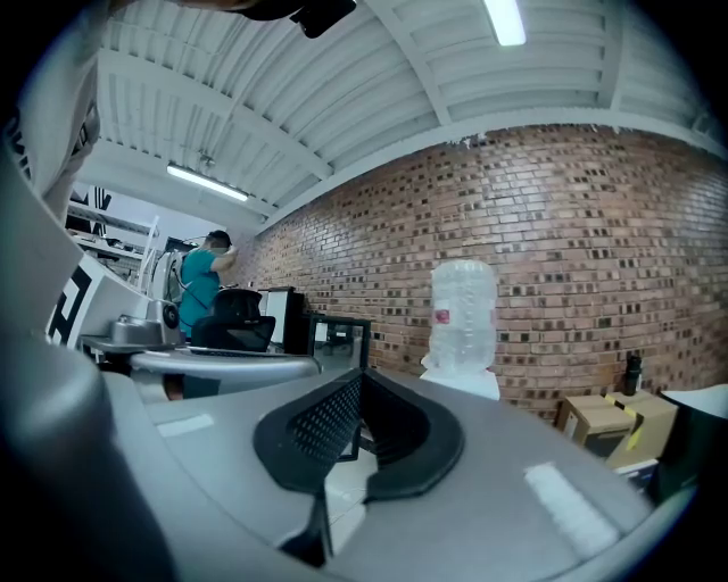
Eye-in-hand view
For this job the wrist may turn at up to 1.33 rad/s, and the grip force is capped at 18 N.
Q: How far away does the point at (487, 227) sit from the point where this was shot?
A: approximately 83.7 cm
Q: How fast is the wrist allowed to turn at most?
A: 1.33 rad/s
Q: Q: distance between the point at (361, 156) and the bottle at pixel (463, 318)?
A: approximately 195.6 cm
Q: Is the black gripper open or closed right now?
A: It's hard to be sure, as its two black sides have a gap between them near the camera but seem to meet at the far end.
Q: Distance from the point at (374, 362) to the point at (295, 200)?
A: approximately 242.4 cm
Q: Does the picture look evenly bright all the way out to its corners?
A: No, the corners fade to black while the middle is well lit.
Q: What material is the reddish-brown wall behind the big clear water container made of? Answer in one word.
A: Brick
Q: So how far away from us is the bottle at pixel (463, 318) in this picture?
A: approximately 54.6 cm
